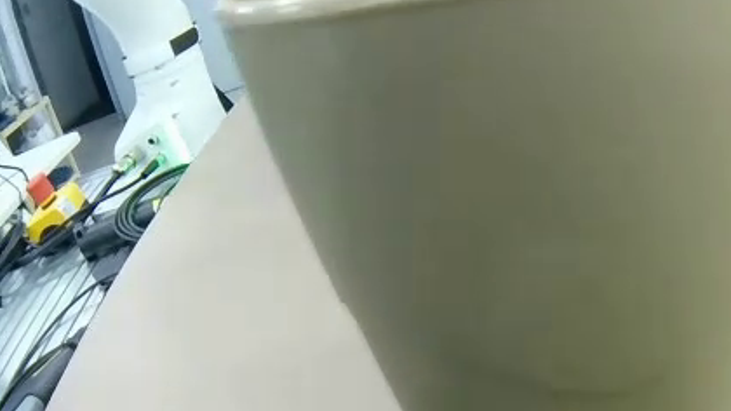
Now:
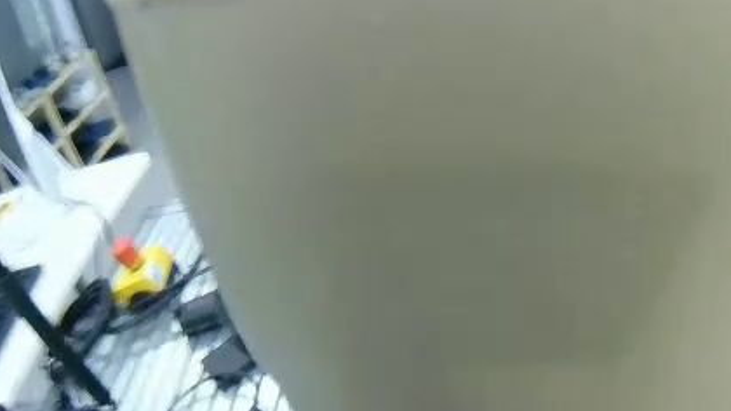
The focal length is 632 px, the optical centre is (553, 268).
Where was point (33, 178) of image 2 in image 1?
out of view
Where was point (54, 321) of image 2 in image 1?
out of view
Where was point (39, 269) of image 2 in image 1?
out of view
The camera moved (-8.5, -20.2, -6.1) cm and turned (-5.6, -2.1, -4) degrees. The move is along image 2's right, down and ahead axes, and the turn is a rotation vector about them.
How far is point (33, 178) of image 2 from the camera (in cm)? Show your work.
Match in image 1: out of view, so can't triangulate
Estimated depth ≈ 68.7 cm
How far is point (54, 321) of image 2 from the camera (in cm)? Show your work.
Match in image 1: out of view, so can't triangulate
Estimated depth ≈ 69.7 cm
